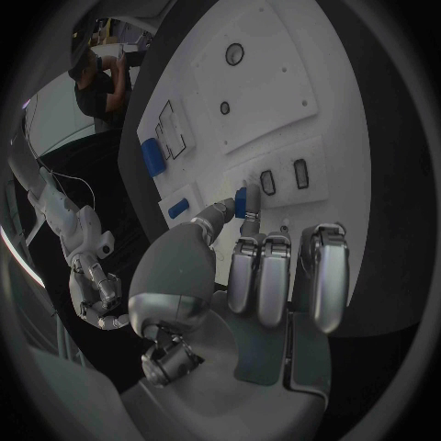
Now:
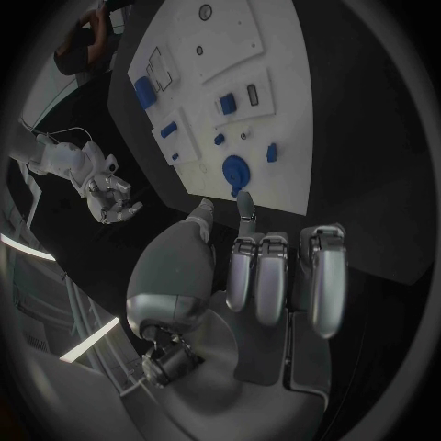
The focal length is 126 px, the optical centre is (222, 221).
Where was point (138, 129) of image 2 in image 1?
[145, 196]
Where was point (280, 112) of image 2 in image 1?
[333, 196]
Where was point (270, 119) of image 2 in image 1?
[319, 206]
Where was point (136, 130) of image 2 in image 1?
[143, 197]
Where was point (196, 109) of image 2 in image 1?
[215, 187]
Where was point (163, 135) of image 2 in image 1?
[172, 215]
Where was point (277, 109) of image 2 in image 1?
[330, 193]
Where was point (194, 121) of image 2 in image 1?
[211, 202]
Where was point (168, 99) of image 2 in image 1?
[179, 170]
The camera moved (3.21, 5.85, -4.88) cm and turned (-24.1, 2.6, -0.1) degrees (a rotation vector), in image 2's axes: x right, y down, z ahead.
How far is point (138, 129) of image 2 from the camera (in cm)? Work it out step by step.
Same point in image 1: (145, 196)
Lens distortion: too large to triangulate
Depth ≈ 35.9 cm
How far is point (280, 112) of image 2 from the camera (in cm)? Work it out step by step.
Same point in image 1: (333, 196)
Lens distortion: too large to triangulate
Depth ≈ 13.5 cm
